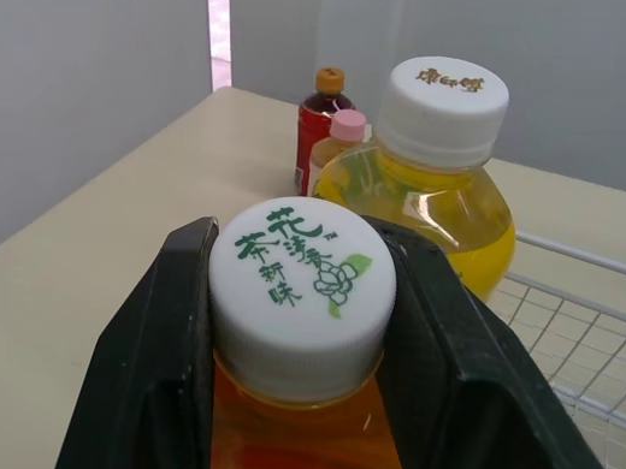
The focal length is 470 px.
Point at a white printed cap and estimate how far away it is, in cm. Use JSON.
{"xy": [305, 280], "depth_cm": 7.3}
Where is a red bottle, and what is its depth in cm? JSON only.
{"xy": [318, 107], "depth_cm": 49.2}
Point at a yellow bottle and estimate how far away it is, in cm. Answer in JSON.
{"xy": [419, 178], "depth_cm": 10.1}
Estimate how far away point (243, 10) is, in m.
0.89
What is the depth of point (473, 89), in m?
0.09
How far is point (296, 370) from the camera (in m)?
0.07
